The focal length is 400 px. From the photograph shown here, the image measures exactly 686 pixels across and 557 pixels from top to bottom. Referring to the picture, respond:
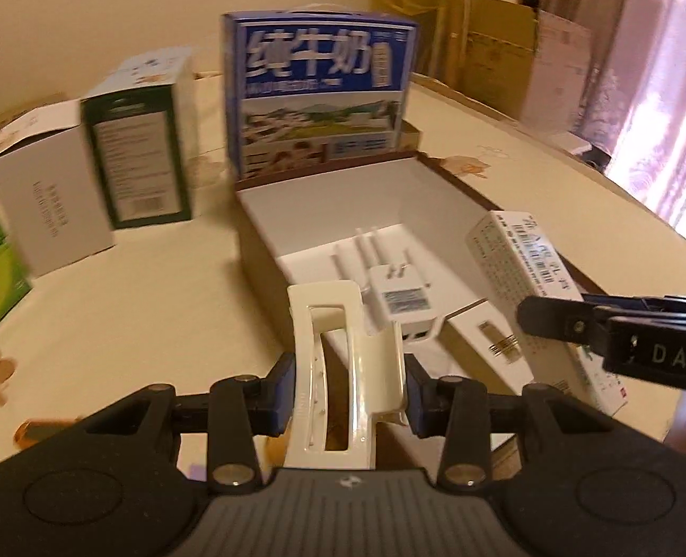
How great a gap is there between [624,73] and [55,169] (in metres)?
1.872

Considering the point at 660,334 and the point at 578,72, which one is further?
the point at 578,72

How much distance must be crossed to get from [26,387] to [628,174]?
1.981 meters

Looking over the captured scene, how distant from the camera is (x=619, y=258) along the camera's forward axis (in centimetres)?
55.6

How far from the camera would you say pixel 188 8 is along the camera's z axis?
87.6cm

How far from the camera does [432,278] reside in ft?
1.570

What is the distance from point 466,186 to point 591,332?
324 mm

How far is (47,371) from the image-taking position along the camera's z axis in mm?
326

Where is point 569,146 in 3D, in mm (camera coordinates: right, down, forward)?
(728, -420, 1074)

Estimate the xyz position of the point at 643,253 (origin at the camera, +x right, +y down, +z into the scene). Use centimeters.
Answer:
(55.3, -4.2, 57.5)

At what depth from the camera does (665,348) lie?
0.302ft

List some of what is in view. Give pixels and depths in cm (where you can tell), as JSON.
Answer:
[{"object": "open brown box", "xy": [255, 252]}, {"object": "small white carton", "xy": [488, 337], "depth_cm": 36.5}, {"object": "hair clip", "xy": [340, 363]}]

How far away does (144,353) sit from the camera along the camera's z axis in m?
0.363

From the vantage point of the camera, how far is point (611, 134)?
4.487ft

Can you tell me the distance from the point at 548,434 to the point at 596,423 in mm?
14

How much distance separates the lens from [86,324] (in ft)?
1.242

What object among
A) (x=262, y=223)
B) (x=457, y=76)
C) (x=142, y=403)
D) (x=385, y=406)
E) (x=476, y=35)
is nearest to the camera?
(x=142, y=403)

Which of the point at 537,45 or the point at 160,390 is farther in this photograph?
the point at 537,45
